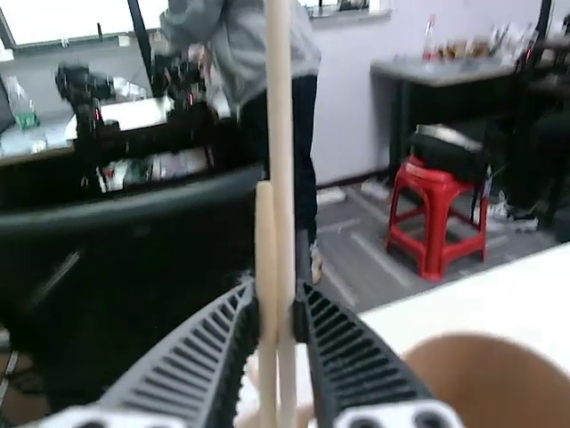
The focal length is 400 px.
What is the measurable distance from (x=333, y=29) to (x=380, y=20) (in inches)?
12.64

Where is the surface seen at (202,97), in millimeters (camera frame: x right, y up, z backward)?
(-248, 353, -1207)

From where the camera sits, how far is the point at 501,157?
2.297 metres

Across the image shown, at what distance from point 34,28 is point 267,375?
2.483 m

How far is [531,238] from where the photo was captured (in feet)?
6.458

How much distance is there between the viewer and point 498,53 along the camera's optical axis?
2388 millimetres

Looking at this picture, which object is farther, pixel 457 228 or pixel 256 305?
pixel 457 228

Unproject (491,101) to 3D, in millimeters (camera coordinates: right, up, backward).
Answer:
(1298, 720, -2549)

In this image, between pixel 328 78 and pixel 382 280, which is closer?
pixel 382 280

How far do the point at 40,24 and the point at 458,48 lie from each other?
2397 mm

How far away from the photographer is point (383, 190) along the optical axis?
2.729 metres

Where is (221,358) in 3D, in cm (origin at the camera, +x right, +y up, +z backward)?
(-1.5, -3.3, -9.4)

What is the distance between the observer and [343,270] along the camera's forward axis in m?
1.949

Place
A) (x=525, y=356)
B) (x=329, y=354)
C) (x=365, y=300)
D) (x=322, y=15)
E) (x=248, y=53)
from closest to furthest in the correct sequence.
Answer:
(x=329, y=354)
(x=525, y=356)
(x=248, y=53)
(x=365, y=300)
(x=322, y=15)

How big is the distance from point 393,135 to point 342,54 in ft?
2.022

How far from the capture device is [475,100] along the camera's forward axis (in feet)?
8.278

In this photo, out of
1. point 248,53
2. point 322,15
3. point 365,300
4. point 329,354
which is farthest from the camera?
point 322,15

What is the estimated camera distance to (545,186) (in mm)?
2001

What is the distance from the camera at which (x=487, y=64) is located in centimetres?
230.7

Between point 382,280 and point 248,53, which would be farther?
point 382,280

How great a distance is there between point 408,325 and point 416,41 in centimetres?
262.3

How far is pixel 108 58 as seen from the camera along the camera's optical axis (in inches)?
85.42

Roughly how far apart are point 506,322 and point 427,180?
1.277 metres
